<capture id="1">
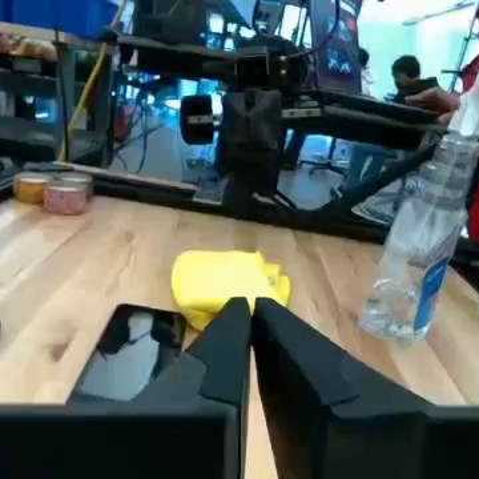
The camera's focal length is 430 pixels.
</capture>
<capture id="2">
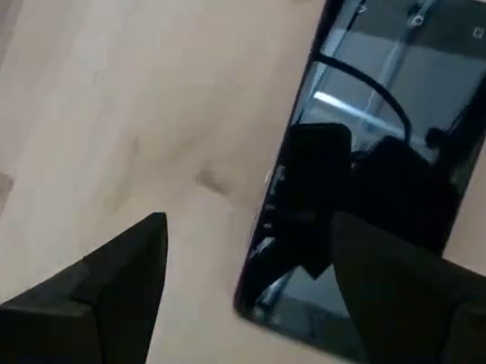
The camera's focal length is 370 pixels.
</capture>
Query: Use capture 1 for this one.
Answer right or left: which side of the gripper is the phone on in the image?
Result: Left.
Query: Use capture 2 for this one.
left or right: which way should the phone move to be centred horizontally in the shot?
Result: Left.
